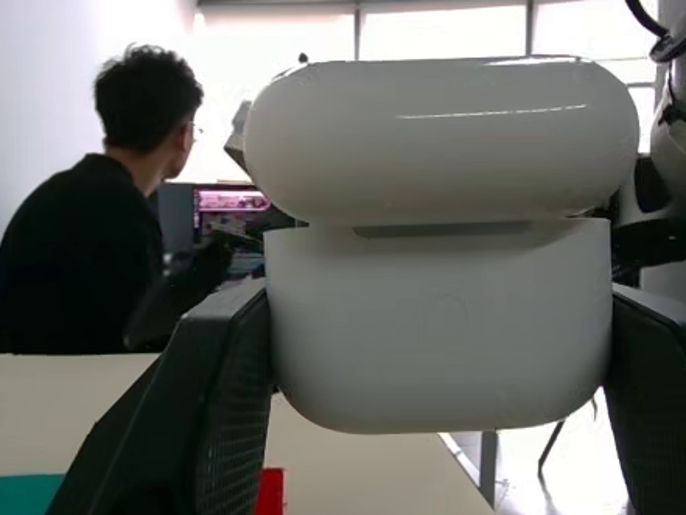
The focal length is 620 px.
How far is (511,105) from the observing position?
7.3cm

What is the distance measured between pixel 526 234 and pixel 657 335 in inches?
0.85

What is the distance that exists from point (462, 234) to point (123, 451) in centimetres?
5.0

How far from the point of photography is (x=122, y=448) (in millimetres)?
64

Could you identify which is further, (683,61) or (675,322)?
(683,61)

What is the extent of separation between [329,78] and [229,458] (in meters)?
0.048

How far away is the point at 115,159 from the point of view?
1.080 metres

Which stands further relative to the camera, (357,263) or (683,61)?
(683,61)

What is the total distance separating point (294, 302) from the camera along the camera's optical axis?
0.292 feet

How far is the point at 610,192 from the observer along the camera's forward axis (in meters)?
0.078

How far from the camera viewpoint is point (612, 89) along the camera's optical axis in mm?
75

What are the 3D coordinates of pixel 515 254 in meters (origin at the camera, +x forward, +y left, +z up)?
(0.084, -0.024, 0.000)

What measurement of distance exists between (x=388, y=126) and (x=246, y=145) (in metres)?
0.020

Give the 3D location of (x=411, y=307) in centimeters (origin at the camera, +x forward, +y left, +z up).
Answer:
(8.6, -1.0, -0.7)

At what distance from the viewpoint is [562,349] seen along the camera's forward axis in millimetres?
83

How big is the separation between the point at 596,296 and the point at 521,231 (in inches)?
0.59

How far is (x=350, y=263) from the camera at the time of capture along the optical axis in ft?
0.284

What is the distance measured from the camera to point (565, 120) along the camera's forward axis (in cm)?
7.3

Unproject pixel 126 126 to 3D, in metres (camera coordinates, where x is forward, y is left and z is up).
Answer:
(1.057, 0.361, 0.220)
